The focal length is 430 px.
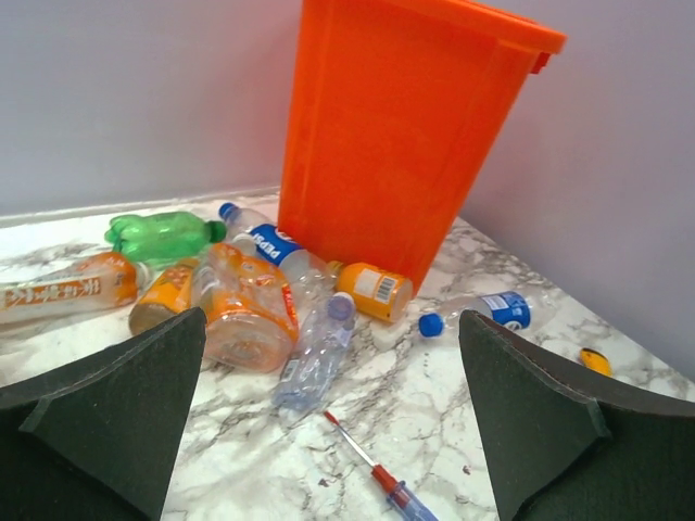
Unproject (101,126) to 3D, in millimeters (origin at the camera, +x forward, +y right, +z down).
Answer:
(586, -347, -194)

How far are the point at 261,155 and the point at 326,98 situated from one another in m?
0.311

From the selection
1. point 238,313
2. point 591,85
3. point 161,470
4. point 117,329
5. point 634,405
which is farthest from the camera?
point 591,85

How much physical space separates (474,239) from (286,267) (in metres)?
0.442

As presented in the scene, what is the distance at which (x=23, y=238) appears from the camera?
0.546 metres

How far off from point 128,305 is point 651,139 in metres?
0.791

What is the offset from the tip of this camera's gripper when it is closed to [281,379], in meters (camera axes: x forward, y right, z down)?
(0.287, -0.064, 0.098)

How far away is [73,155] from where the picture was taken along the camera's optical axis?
0.586 meters

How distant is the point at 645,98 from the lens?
2.153ft

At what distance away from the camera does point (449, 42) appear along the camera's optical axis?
1.397 feet

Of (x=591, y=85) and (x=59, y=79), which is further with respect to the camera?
(x=591, y=85)

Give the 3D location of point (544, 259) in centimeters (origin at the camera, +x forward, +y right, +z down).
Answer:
(82.6, 37.7, -1.1)

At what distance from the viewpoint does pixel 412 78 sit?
0.455 m

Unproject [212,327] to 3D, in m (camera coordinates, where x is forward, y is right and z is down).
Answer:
(0.413, -0.135, 0.060)

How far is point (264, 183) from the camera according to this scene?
0.817m

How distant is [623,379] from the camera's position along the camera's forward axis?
619 mm

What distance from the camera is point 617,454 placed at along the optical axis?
0.206 ft

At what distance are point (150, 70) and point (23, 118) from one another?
168 millimetres

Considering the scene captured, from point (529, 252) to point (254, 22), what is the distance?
25.20 inches

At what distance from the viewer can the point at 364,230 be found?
22.78 inches

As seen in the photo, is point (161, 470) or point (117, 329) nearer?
point (161, 470)

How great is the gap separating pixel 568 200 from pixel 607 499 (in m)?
0.804

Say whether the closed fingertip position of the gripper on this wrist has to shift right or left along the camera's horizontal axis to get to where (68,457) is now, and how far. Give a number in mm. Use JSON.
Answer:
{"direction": "left", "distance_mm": 44}

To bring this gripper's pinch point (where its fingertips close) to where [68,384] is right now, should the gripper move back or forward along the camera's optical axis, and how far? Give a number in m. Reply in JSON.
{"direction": "back", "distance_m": 0.066}

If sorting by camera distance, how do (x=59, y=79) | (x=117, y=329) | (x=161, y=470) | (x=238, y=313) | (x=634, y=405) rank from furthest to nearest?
(x=59, y=79), (x=117, y=329), (x=238, y=313), (x=161, y=470), (x=634, y=405)

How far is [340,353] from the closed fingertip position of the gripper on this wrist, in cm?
34.1

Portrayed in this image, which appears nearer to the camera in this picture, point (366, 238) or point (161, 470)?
point (161, 470)
